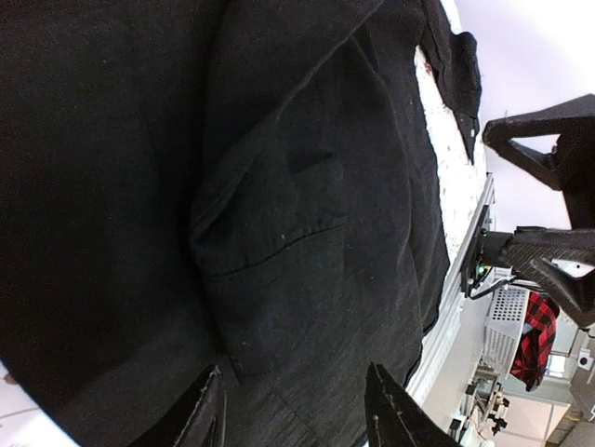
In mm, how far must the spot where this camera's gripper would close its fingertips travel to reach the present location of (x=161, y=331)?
54

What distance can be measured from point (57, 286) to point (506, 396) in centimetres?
397.8

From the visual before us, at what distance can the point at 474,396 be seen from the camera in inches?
26.54

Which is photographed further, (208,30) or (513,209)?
(513,209)

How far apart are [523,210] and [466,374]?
0.405 m

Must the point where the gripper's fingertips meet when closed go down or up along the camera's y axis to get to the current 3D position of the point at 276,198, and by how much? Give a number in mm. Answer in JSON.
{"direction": "up", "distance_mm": 61}

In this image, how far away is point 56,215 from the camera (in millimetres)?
81

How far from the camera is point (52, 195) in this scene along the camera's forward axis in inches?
3.14

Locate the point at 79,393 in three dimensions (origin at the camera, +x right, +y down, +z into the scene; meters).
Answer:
(-0.078, 0.063, 0.085)

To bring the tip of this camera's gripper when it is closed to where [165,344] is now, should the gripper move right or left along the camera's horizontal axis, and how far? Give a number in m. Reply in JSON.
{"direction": "left", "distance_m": 0.050}

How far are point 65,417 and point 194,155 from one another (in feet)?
0.377

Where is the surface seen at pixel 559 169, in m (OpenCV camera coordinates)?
(0.160, -0.030, 0.143)

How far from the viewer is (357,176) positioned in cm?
19.0

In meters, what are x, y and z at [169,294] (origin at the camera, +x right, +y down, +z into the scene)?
(-0.047, 0.029, 0.111)

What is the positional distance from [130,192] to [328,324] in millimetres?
134

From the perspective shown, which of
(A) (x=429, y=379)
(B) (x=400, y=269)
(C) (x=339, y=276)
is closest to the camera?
(C) (x=339, y=276)

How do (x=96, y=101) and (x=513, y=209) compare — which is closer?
(x=96, y=101)

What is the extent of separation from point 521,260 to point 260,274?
110mm

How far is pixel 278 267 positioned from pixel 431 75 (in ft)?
0.966

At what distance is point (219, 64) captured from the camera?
11.0 centimetres

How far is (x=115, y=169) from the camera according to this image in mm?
94

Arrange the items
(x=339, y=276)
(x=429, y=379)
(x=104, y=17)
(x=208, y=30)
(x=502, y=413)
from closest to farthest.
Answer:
(x=104, y=17) < (x=208, y=30) < (x=339, y=276) < (x=429, y=379) < (x=502, y=413)

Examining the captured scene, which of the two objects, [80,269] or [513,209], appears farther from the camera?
[513,209]

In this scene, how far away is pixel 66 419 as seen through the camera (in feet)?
0.264

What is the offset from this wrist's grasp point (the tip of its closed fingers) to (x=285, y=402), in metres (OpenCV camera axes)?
(-0.005, 0.053, 0.067)

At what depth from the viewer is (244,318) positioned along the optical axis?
12.6cm

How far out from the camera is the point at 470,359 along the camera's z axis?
62.8 cm
